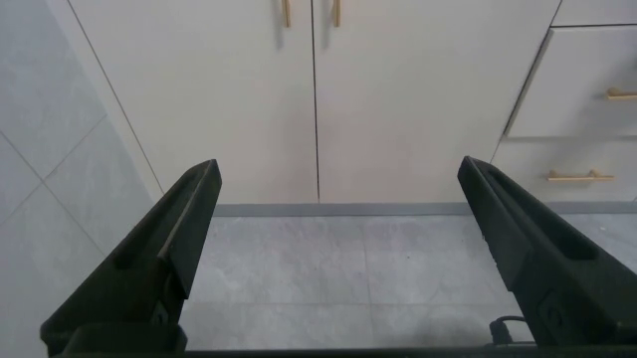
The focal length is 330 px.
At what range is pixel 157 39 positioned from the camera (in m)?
0.56

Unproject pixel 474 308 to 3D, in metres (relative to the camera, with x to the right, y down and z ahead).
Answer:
(0.384, 0.302, 0.763)

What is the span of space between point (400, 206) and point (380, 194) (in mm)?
150

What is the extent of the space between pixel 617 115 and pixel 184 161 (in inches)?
37.59

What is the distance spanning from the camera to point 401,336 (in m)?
0.73

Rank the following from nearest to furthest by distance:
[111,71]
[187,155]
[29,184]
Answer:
[29,184], [111,71], [187,155]

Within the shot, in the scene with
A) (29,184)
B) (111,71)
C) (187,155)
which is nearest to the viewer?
(29,184)

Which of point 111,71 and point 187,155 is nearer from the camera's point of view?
point 111,71

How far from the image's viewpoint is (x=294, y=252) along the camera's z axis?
90.4 centimetres

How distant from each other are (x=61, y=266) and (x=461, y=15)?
793mm

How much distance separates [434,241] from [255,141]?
0.56 meters

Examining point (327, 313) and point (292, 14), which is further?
point (327, 313)

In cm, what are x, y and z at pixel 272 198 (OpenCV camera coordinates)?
(-11.0, 4.0, 84.7)

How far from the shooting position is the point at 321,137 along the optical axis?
0.71m

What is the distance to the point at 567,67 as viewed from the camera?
0.59m

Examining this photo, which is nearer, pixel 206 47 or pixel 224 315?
pixel 206 47

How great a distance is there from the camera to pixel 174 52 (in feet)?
1.88

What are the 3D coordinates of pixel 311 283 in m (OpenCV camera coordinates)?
(-0.008, 0.261, 0.834)

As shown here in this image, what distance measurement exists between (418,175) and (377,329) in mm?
378

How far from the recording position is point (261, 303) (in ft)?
2.63

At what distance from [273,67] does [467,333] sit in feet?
2.34

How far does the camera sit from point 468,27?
1.766ft

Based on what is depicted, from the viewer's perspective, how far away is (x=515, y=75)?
0.60 metres
